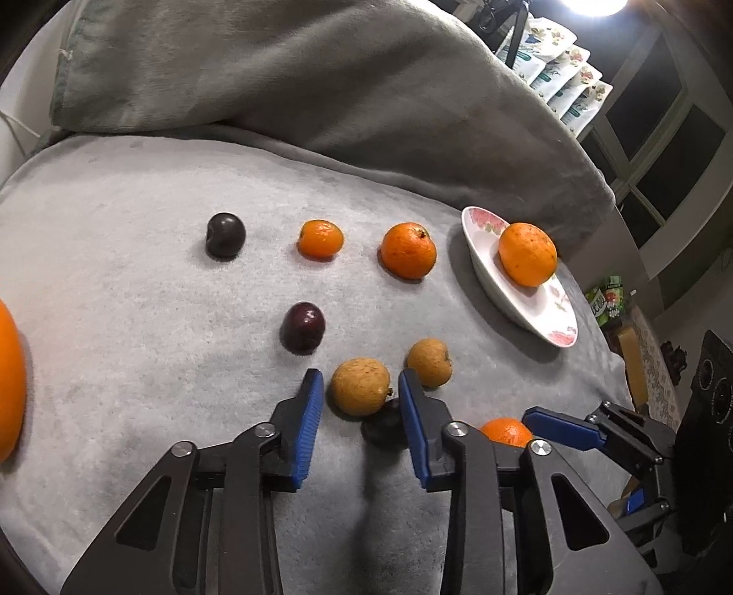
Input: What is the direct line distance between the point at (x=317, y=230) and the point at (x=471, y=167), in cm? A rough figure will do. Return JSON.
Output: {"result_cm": 24}
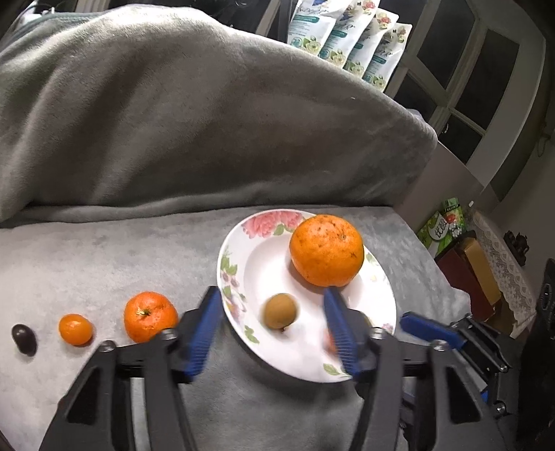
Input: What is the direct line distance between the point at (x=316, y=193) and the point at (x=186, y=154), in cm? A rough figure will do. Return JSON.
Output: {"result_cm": 19}
